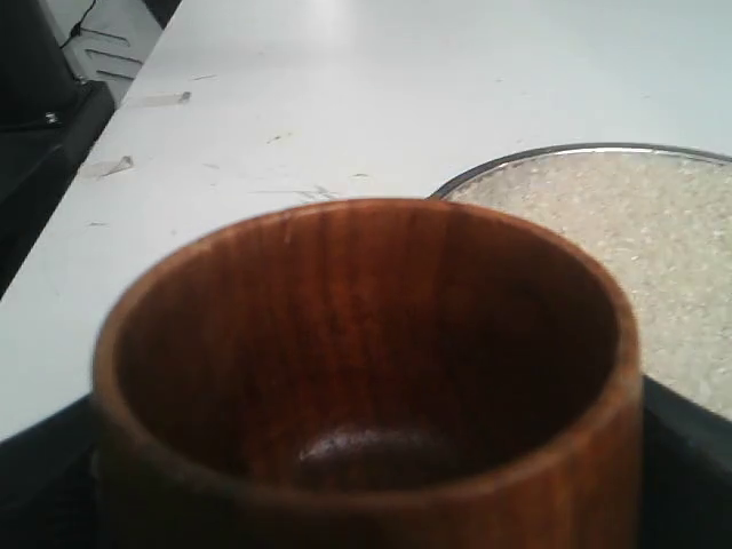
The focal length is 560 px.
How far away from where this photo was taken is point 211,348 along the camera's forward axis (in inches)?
4.05

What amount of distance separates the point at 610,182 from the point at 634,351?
224 millimetres

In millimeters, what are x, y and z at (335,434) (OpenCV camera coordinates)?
(-7, 40, 124)

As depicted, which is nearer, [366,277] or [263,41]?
[366,277]

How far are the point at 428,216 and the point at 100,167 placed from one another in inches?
14.62

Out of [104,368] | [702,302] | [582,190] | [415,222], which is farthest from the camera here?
[582,190]

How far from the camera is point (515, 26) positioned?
22.82 inches

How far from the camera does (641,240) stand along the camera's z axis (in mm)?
243

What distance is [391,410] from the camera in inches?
4.91

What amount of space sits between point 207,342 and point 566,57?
0.497m

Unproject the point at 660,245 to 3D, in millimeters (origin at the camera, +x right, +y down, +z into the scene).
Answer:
(125, -2, 241)

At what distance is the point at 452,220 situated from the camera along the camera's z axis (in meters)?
0.109

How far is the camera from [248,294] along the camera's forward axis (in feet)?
0.356

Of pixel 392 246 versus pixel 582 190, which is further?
pixel 582 190

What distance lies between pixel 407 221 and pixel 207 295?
41 millimetres

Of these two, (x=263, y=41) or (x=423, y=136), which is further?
(x=263, y=41)

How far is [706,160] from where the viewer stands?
29.7 cm

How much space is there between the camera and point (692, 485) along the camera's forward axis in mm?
72

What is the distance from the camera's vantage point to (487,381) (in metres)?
0.115

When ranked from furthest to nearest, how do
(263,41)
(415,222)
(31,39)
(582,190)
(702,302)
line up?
(263,41) → (31,39) → (582,190) → (702,302) → (415,222)

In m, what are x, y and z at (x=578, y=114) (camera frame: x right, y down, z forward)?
(0.160, -0.102, 0.427)

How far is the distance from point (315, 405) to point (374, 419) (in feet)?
0.045

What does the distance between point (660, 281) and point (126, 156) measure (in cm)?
36.7
